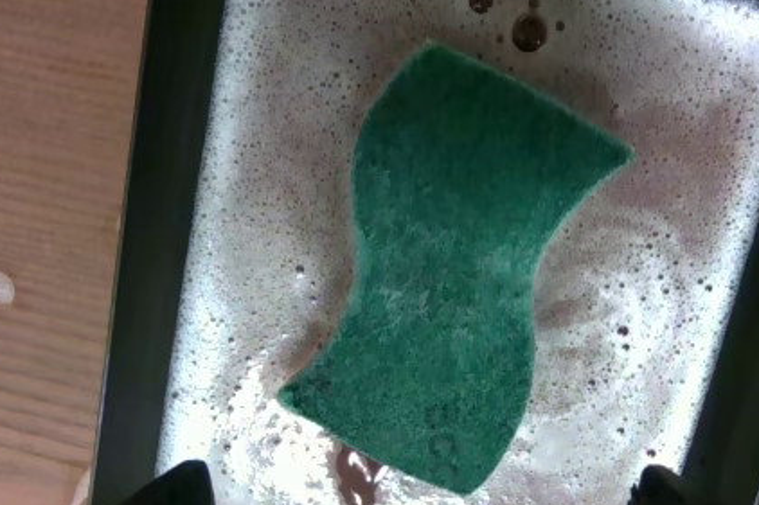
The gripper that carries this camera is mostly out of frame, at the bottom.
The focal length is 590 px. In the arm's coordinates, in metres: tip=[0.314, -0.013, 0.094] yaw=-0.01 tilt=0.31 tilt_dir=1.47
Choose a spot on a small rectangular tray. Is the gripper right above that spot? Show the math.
Small rectangular tray: pixel (225, 426)
Where the gripper would land: (413, 373)
Error right in the picture ≈ -0.063 m
Error up in the picture ≈ -0.026 m
Picture right, in the arm's axes = (cos(yaw), sin(yaw)) = (cos(-0.01), sin(-0.01)) = (1.000, -0.010)
Picture up, in the arm's axes = (-sin(yaw), cos(yaw)) = (0.010, 1.000)
Move = error right × picture right + error up × picture up = -0.063 × (1.000, -0.010) + (-0.026) × (0.010, 1.000) = (-0.063, -0.025) m
New position = tip + move = (0.314, -0.013) + (-0.063, -0.025) = (0.251, -0.038) m
Distance to move = √((-0.063)² + (-0.025)²) = 0.068 m
Lined up (within 0.02 m)? 0.068 ≥ 0.02, so no
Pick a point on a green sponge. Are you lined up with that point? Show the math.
Green sponge: pixel (481, 162)
Where the gripper would land: (413, 373)
Error right in the picture ≈ 0.017 m
Error up in the picture ≈ 0.059 m
Picture right, in the arm's axes = (cos(yaw), sin(yaw)) = (cos(-0.01), sin(-0.01)) = (1.000, -0.010)
Picture up, in the arm's axes = (-sin(yaw), cos(yaw)) = (0.010, 1.000)
Move = error right × picture right + error up × picture up = 0.017 × (1.000, -0.010) + 0.059 × (0.010, 1.000) = (0.018, 0.059) m
New position = tip + move = (0.314, -0.013) + (0.018, 0.059) = (0.332, 0.046) m
Distance to move = √(0.018² + 0.059²) = 0.062 m
Lined up (within 0.02 m)? 0.062 ≥ 0.02, so no
